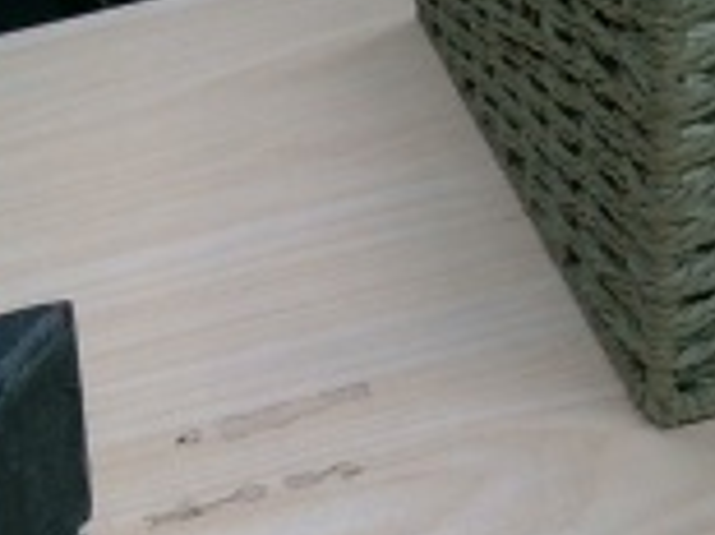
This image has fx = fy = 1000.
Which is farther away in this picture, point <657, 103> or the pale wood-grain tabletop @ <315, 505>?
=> the pale wood-grain tabletop @ <315, 505>
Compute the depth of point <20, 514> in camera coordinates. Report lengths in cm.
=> 8.7 centimeters
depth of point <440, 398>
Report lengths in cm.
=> 25.3 centimeters
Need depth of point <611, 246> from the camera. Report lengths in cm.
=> 22.9 centimeters
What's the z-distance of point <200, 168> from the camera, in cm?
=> 36.8 centimeters
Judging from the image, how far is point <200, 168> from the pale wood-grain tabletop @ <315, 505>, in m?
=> 0.169 meters
